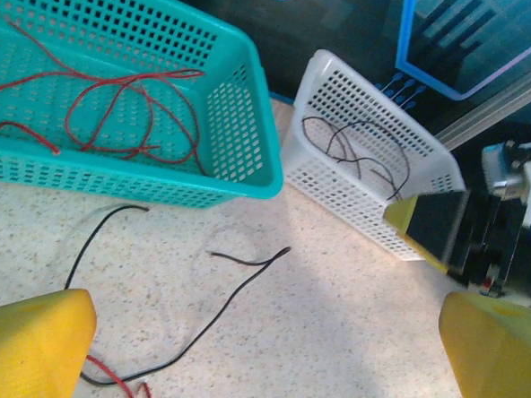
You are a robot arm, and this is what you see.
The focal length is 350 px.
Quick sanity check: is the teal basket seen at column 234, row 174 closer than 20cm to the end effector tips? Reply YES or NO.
NO.
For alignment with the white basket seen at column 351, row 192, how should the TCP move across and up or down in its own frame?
Right 11.3cm / down 15.2cm.
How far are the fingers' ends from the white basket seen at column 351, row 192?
Approximately 39.5cm.
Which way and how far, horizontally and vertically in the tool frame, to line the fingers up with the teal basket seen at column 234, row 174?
Left 3.8cm / down 10.5cm.
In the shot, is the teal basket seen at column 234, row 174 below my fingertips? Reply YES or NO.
NO.
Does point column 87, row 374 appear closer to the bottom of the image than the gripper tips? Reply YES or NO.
YES.
